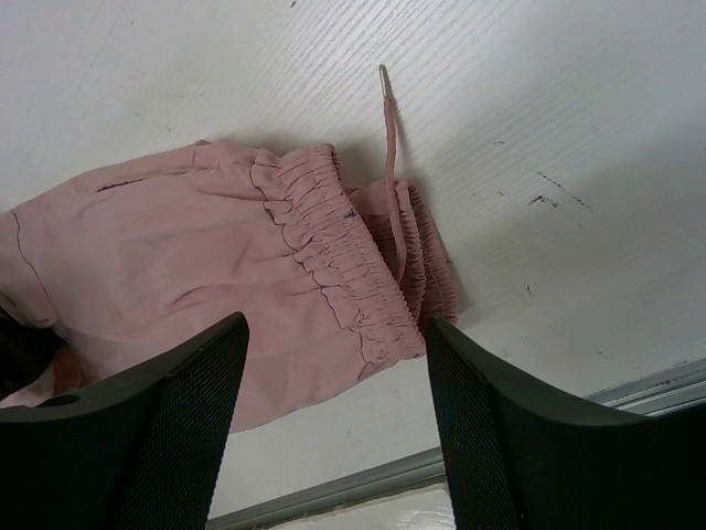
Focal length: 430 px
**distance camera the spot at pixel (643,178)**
Maybe 8.5 inches.

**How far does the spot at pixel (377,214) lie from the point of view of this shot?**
Approximately 9.9 inches.

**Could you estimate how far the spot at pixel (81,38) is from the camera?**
It's about 11.7 inches away.

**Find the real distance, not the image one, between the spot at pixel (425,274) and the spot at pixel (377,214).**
roughly 1.8 inches

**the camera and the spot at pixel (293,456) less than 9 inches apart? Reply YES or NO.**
NO.

